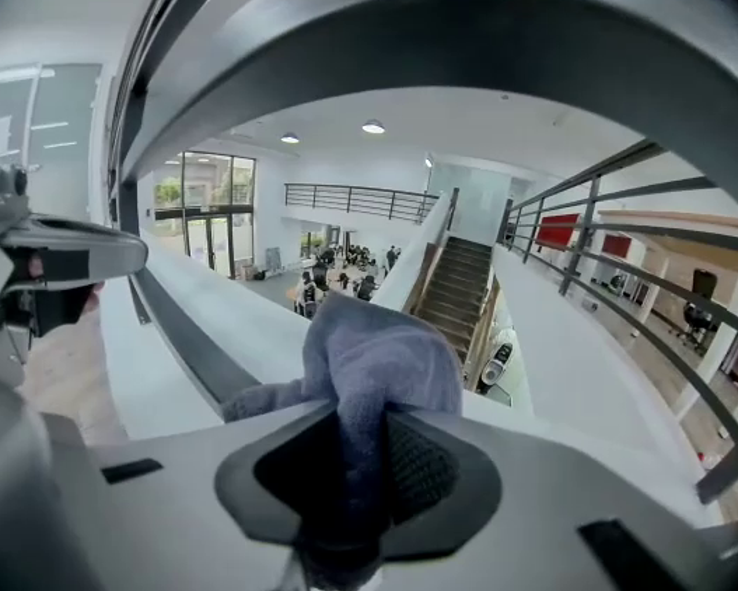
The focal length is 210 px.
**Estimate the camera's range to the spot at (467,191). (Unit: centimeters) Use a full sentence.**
The distance between the lens and the spot at (467,191) is 634.2 cm.

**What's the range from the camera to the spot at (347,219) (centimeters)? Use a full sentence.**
The estimated depth of the spot at (347,219) from the camera is 681.9 cm.

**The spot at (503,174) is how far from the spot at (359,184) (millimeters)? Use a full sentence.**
The estimated distance from the spot at (503,174) to the spot at (359,184) is 4710 mm.

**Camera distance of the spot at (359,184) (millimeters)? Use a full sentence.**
Measured from the camera, the spot at (359,184) is 6491 mm away.

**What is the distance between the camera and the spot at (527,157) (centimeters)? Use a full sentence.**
Seen from the camera, the spot at (527,157) lies at a depth of 401.1 cm.

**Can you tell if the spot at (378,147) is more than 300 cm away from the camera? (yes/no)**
yes

